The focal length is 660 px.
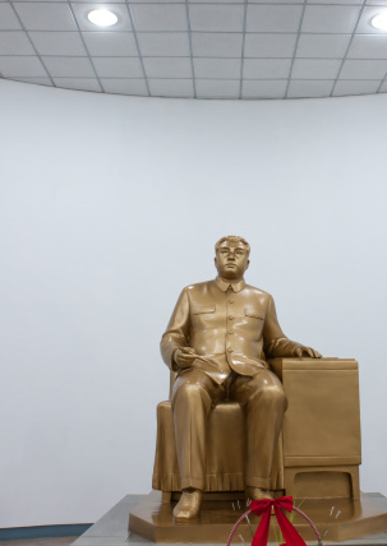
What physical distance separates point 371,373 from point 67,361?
2885 millimetres

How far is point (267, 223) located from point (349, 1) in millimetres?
2209

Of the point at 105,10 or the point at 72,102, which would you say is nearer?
the point at 105,10

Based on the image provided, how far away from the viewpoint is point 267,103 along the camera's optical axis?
693 cm

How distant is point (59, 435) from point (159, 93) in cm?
354

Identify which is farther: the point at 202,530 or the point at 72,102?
the point at 72,102

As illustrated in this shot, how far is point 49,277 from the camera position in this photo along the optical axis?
6.43 m

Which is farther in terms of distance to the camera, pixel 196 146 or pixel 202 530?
pixel 196 146

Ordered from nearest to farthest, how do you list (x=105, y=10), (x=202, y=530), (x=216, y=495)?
1. (x=202, y=530)
2. (x=216, y=495)
3. (x=105, y=10)

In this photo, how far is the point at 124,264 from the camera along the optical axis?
6.54 m

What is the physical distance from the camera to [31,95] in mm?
6730

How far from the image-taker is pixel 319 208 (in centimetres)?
661

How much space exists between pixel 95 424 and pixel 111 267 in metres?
1.50

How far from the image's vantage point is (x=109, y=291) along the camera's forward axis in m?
6.48

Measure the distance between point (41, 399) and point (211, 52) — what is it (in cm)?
359

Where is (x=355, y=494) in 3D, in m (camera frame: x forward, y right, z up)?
(3.53, 0.87, -1.19)

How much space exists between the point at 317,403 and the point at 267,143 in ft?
12.6

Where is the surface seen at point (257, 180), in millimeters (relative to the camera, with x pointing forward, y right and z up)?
(6731, 653, 945)

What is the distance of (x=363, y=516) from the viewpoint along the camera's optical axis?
10.2 feet

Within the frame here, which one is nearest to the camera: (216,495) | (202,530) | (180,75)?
(202,530)

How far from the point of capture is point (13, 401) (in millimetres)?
6170

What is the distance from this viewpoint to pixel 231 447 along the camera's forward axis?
11.6ft

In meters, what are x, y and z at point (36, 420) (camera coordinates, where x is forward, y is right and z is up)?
(6.20, -1.44, -1.36)
